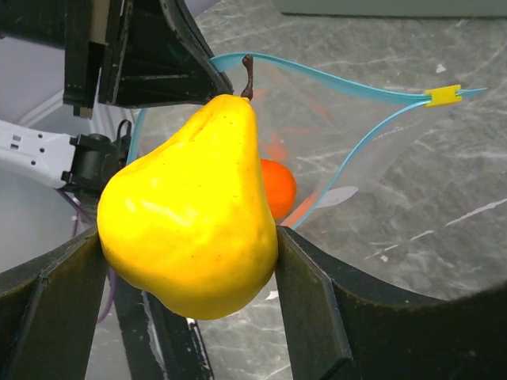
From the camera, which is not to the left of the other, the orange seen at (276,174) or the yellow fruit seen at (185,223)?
the orange
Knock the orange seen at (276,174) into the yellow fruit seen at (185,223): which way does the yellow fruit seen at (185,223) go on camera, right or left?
left
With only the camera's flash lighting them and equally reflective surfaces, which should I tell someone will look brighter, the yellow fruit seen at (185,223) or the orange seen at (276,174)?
the yellow fruit
